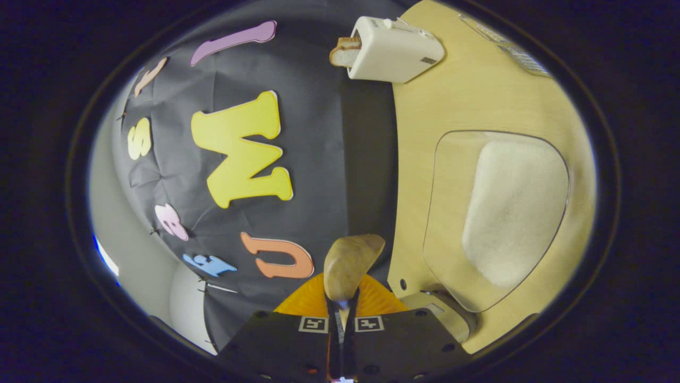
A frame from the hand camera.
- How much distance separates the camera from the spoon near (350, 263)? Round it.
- 0.10 meters from the camera.
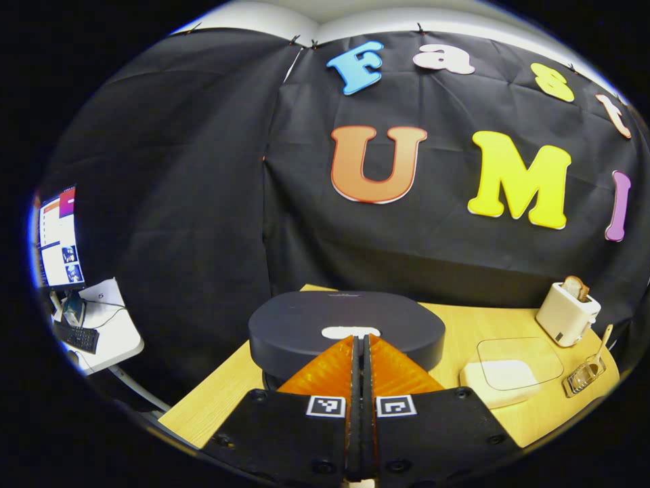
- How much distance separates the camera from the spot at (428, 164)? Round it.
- 0.52 meters from the camera.
